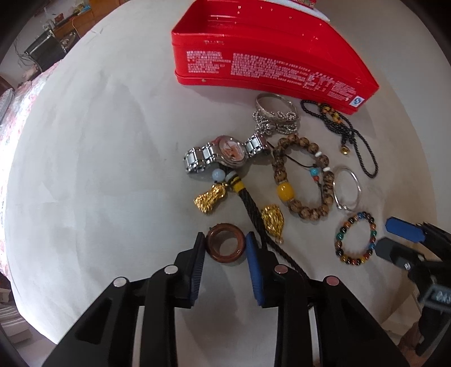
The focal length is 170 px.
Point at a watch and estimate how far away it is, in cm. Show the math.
Location: (226, 150)
Endpoints: (184, 157), (268, 147)
Span in the image = sqrt((268 - 184)^2 + (157 - 147)^2) = 85 px
True span: about 7.0 cm
Distance from the camera = focal length * true span / span in the image = 170 * 7.0 / 85 = 14.0 cm
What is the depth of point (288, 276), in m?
0.072
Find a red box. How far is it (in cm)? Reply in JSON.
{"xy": [260, 45], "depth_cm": 11.0}
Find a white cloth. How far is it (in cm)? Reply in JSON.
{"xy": [101, 191], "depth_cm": 12.7}
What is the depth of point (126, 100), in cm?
15.1
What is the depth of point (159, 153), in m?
0.140
